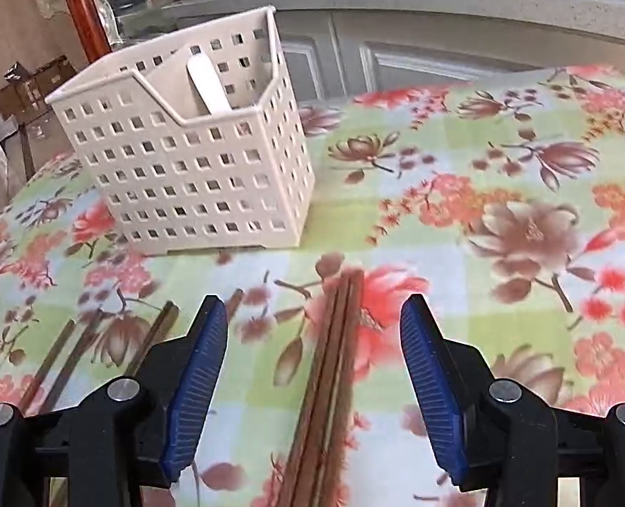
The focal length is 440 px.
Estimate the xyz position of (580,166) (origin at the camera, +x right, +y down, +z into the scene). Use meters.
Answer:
(0.209, -0.062, 0.290)

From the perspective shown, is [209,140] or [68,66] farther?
[68,66]

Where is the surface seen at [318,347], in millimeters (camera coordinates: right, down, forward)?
(3, 51, 234)

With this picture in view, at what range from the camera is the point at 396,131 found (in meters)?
0.392

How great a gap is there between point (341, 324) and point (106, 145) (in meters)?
0.189

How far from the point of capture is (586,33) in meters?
0.366

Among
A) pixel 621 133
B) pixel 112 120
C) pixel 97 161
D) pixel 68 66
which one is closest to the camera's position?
pixel 112 120

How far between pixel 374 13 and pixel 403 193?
0.450 metres

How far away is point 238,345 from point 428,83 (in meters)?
0.545

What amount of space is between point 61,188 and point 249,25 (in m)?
0.365

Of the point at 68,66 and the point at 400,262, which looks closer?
the point at 400,262

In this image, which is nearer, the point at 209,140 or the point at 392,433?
the point at 392,433

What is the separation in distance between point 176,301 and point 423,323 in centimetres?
21.8

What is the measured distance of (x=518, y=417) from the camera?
0.235ft

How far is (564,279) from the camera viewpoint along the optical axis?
0.224 metres

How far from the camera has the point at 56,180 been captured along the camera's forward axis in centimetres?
51.6

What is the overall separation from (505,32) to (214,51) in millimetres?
385

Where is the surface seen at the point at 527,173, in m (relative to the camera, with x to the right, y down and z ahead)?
(0.165, -0.058, 0.301)

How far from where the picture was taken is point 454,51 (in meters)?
0.550

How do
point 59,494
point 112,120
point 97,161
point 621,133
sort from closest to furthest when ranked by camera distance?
point 59,494, point 112,120, point 97,161, point 621,133

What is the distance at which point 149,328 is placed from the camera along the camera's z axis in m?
0.276

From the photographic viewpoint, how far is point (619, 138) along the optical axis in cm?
30.2

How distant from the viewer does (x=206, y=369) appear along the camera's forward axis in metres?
0.101
